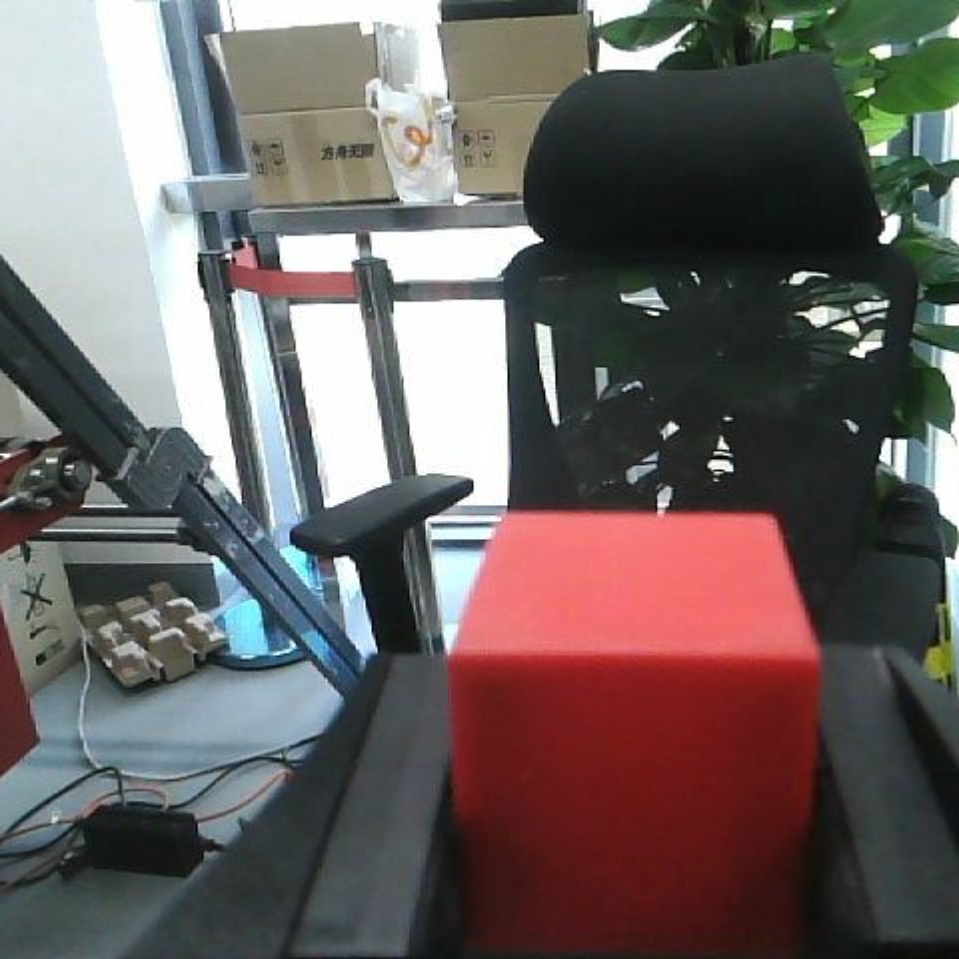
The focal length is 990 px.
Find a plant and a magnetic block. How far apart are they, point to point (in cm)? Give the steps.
Plant: pixel (936, 76), depth: about 161.1 cm
Magnetic block: pixel (632, 720), depth: about 7.9 cm
Difference across the image: about 80.3 cm
Depth difference = 161.1 - 7.9 = 153.2 cm
Total distance = sqrt(difference across the image^2 + depth difference^2) = sqrt(80.3^2 + 153.2^2) = 173.0 cm
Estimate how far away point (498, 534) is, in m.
0.094
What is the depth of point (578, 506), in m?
1.135
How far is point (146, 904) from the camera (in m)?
1.440
